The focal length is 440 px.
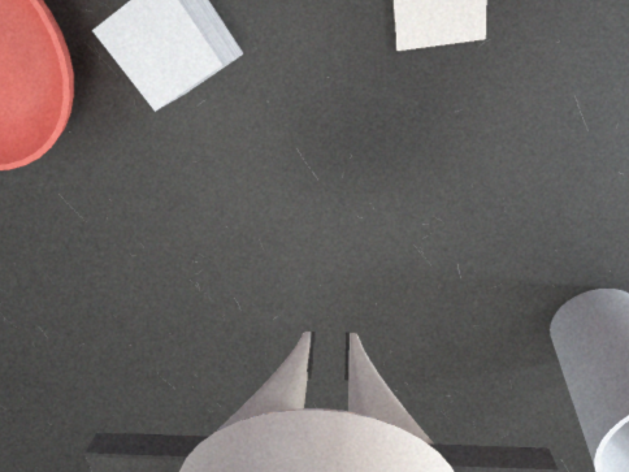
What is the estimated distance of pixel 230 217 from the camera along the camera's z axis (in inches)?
11.32

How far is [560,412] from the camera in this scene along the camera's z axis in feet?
1.140

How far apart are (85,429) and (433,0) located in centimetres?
43.4

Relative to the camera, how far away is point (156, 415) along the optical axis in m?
0.389

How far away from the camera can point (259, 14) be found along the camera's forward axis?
8.95 inches

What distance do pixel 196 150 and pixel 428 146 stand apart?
0.137 m

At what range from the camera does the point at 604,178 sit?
0.823 feet

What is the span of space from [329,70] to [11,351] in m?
0.332

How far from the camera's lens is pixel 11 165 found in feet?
0.815

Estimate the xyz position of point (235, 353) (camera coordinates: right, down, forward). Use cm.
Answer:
(-5.9, 9.0, 34.6)

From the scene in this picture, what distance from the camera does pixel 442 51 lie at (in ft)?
0.743

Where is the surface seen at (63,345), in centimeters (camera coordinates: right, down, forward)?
(-19.4, 8.4, 35.7)

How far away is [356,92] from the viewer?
241mm
